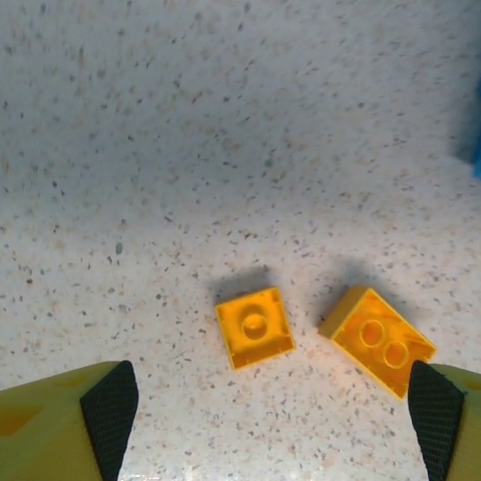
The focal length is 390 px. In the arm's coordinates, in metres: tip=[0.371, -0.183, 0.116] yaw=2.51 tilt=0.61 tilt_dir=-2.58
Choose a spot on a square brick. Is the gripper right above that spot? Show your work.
Square brick: pixel (255, 327)
Going straight down, the gripper lands at: (224, 330)
Offset right in the picture ≈ 0.015 m
Offset up in the picture ≈ 0.002 m
Picture right, in the arm's axes = (cos(yaw), sin(yaw)) = (cos(2.51), sin(2.51)) = (-0.807, 0.590)
Picture up, in the arm's axes = (-sin(yaw), cos(yaw)) = (-0.590, -0.807)
Move = offset right × picture right + offset up × picture up = 0.015 × (-0.807, 0.590) + 0.002 × (-0.590, -0.807) = (-0.013, 0.007) m
Target = tip + move = (0.371, -0.183) + (-0.013, 0.007) = (0.358, -0.176) m
Length of the move = √((-0.013)² + 0.007²) = 0.015 m
Lined up (within 0.02 m)? 0.015 < 0.02, so yes
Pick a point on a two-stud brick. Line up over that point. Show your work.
Two-stud brick: pixel (379, 340)
Going straight down, the gripper lands at: (224, 330)
Offset right in the picture ≈ 0.072 m
Offset up in the picture ≈ -0.004 m
Picture right, in the arm's axes = (cos(yaw), sin(yaw)) = (cos(2.51), sin(2.51)) = (-0.807, 0.590)
Picture up, in the arm's axes = (-sin(yaw), cos(yaw)) = (-0.590, -0.807)
Move = offset right × picture right + offset up × picture up = 0.072 × (-0.807, 0.590) + (-0.004) × (-0.590, -0.807) = (-0.056, 0.046) m
Target = tip + move = (0.371, -0.183) + (-0.056, 0.046) = (0.315, -0.137) m
Length of the move = √((-0.056)² + 0.046²) = 0.072 m
Lined up already (within 0.02 m)? 0.072 ≥ 0.02, so no
